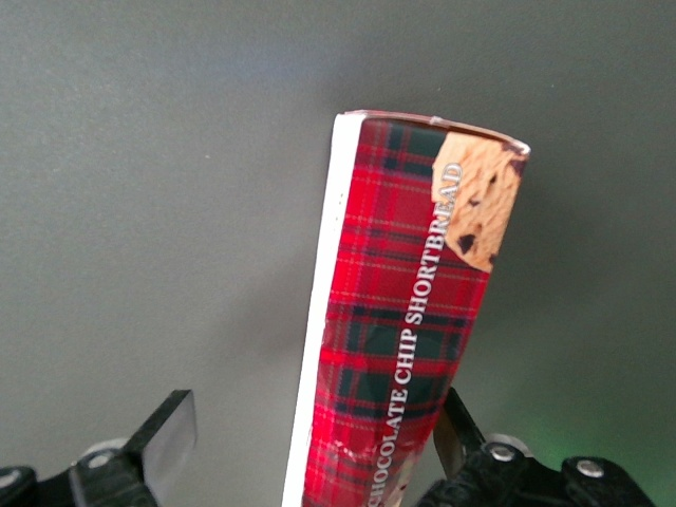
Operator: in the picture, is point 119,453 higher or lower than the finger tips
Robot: Lower.
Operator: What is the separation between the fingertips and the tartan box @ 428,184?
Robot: 0.103 m.
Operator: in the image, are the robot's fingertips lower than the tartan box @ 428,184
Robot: Yes.
